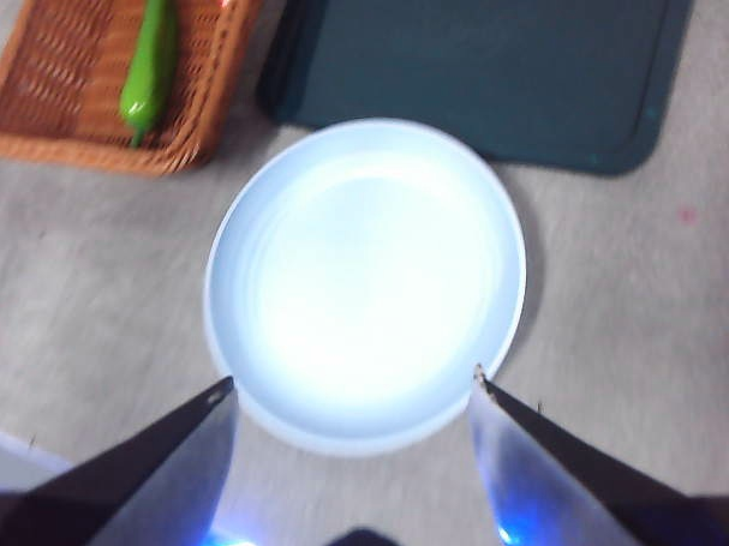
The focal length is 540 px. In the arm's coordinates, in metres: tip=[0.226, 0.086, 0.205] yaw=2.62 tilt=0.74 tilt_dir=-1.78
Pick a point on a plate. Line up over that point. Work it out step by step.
Plate: at (366, 267)
Going straight down, the gripper lands at: (438, 433)
Offset right in the picture ~ -0.041 m
Offset up in the picture ~ 0.102 m
Picture right, in the arm's axes = (cos(yaw), sin(yaw)) = (cos(2.62), sin(2.62)) = (-0.867, 0.498)
Picture up, in the arm's axes = (-sin(yaw), cos(yaw)) = (-0.498, -0.867)
Move = offset right * picture right + offset up * picture up = -0.041 * (-0.867, 0.498) + 0.102 * (-0.498, -0.867) = (-0.015, -0.109) m
Goal = tip + move = (0.226, 0.086) + (-0.015, -0.109) = (0.211, -0.023) m
Distance to move = sqrt((-0.015)**2 + (-0.109)**2) = 0.110 m
Lined up already (within 0.02 m)? 0.110 >= 0.02, so no
